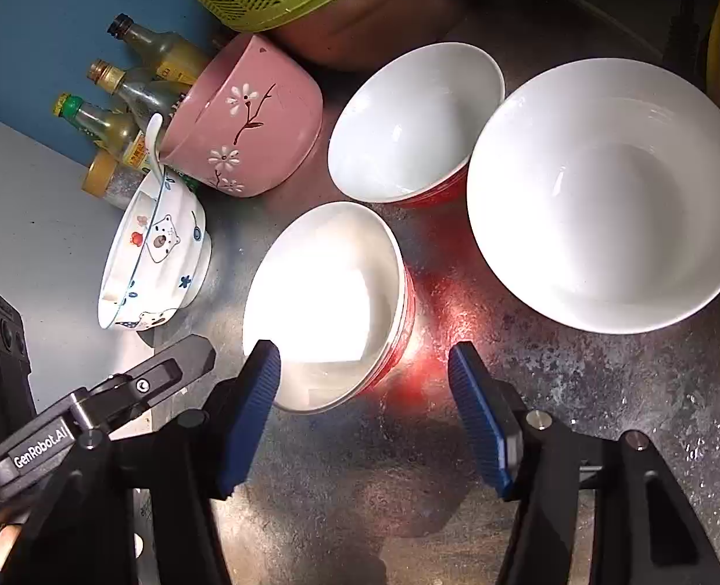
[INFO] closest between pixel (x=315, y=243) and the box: Not in this picture.
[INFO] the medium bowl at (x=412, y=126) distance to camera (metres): 0.202
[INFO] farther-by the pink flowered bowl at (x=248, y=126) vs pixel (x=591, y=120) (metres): 0.130
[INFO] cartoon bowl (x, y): (x=155, y=255)
